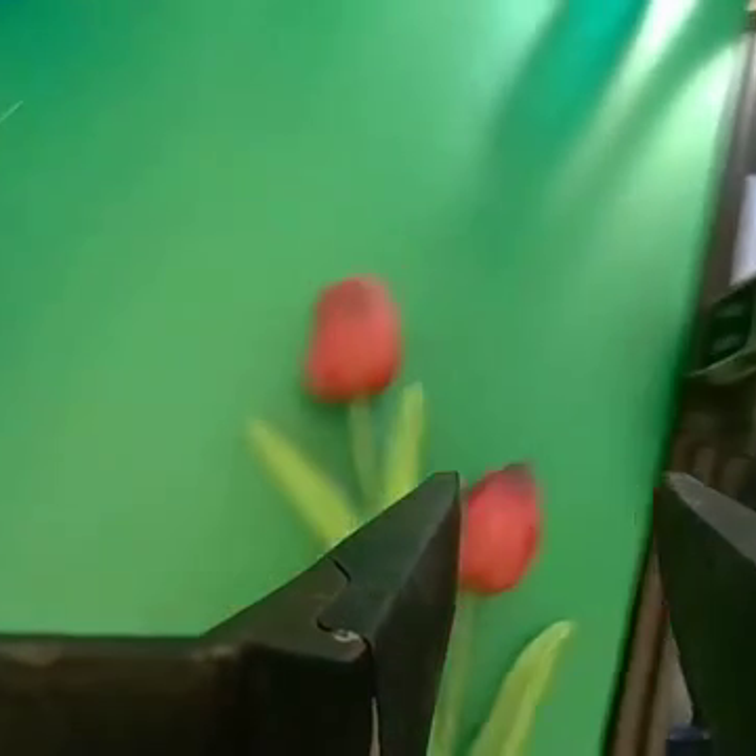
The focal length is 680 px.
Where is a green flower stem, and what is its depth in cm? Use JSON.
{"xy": [358, 410], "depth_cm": 25.7}
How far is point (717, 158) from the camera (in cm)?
39.8
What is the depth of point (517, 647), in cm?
24.7
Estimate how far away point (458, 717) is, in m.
0.226
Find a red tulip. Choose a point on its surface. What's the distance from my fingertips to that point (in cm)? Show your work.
Where the fingertips would meet: pixel (536, 505), depth ≈ 11.0 cm
Red tulip: pixel (502, 521), depth ≈ 22.1 cm
Forward = object depth - fingertip depth = 22.1 - 11.0 = 11.1 cm
Right of the fingertips ≈ -0.1 cm
Down from the fingertips ≈ 2.5 cm
Straight-line distance = sqrt(forward^2 + right^2 + down^2) = sqrt(11.1^2 + (-0.1)^2 + 2.5^2) = 11.4 cm
